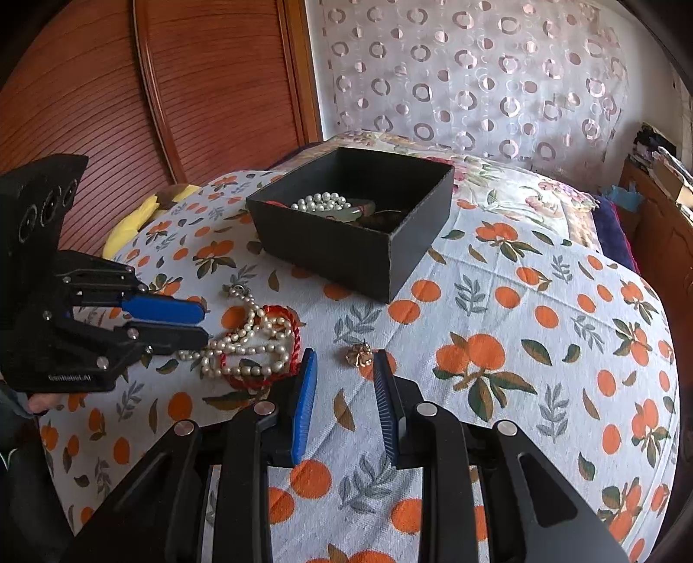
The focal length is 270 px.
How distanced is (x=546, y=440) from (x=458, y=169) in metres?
1.08

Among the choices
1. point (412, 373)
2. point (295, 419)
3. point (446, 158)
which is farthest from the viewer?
point (446, 158)

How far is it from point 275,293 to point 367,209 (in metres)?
0.10

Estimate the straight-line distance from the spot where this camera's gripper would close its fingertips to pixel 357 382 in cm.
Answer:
2.0

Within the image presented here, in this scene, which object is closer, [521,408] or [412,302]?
[521,408]

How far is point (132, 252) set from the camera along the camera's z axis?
11.16 inches

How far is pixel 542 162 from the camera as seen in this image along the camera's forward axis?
1.35 m

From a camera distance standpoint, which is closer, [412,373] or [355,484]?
[355,484]

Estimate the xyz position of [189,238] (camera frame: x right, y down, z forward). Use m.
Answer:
(-0.185, -0.064, 0.275)

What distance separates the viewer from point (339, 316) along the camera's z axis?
0.18 m

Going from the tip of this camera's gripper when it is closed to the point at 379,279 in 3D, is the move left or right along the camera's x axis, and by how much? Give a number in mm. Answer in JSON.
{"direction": "right", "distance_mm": 20}

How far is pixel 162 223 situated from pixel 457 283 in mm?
395

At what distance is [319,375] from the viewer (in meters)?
0.15

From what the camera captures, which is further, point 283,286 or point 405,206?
point 405,206

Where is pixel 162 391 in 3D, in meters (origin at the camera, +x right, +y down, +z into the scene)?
(-0.127, 0.069, 0.144)

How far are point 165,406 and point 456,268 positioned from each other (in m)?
0.23

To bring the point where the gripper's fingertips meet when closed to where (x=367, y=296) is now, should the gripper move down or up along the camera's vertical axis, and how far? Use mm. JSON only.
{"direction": "up", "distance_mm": 33}

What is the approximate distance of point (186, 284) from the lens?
8.55 inches

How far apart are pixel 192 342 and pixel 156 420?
65 mm

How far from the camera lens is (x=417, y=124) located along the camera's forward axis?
1.68m

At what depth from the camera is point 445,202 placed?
202 mm

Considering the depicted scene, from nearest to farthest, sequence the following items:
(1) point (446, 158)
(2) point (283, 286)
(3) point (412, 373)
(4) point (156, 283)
1. (3) point (412, 373)
2. (2) point (283, 286)
3. (4) point (156, 283)
4. (1) point (446, 158)

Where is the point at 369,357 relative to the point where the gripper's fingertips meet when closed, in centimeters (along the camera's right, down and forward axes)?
(1.3, 0.1, 2.0)

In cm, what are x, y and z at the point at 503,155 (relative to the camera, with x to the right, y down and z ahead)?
(115.4, -99.6, 150.0)

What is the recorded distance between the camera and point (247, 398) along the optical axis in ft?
0.46

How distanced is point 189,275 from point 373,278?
0.18 metres

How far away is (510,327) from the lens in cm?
15.3
